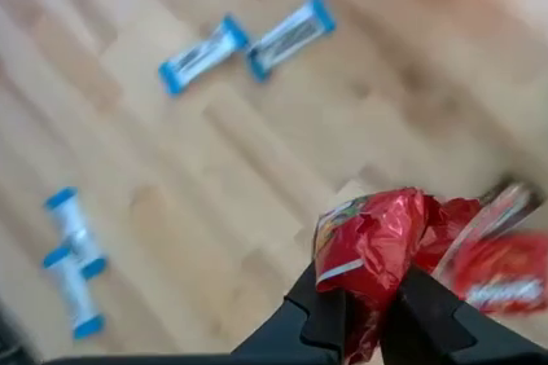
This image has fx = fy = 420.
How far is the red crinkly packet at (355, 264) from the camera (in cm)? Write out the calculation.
Physical size ≈ 1.9 cm
Opposite edges: (315, 248), (399, 283)
Size in pixels = sqrt((399 - 315)^2 + (283 - 248)^2) = 91 px
Distance = focal length * physical size / size in pixels = 420 * 1.9 / 91 = 8.8 cm
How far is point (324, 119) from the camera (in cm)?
39.4
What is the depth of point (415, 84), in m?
0.38
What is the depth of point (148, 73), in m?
0.43
